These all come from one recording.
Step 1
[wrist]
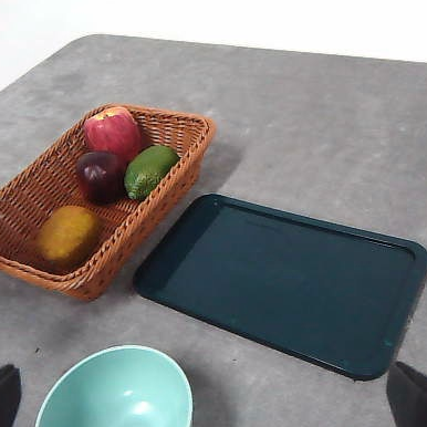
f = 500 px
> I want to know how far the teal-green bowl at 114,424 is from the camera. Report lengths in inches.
16.4 in
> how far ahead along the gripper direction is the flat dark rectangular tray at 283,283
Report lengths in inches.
13.5 in
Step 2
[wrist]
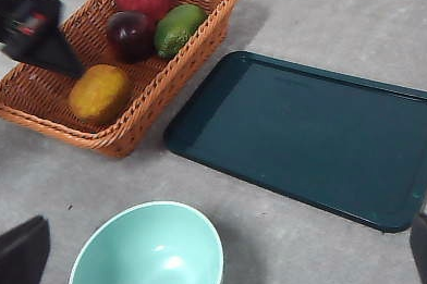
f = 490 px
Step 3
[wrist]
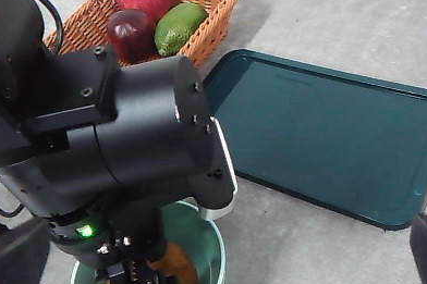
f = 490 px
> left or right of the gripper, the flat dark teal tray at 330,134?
right
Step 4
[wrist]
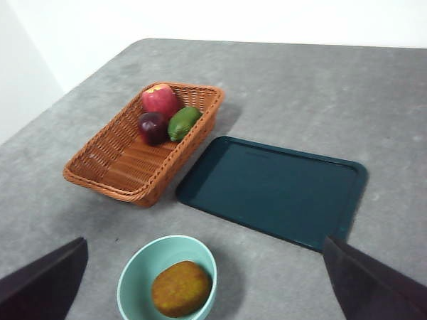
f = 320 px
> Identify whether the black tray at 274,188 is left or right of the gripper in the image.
right
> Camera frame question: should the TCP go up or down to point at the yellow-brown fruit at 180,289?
down
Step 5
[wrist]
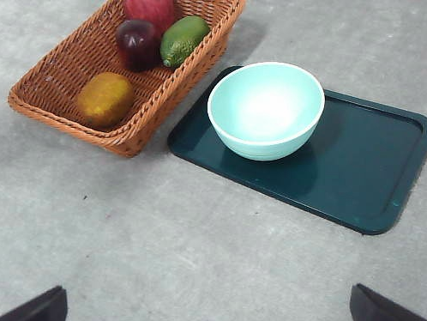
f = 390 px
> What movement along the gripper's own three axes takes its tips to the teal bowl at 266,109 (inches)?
right by 2.6 in, then up by 0.5 in, then forward by 14.1 in
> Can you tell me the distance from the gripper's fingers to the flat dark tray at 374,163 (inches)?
13.3 in
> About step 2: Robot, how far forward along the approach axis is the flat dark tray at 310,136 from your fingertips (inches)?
13.5 in
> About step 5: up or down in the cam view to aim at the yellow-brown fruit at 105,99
up
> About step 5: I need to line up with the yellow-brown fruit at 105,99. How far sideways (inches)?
left by 4.7 in
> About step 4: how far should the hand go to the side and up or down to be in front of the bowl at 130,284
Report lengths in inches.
left by 3.7 in, then down by 8.0 in
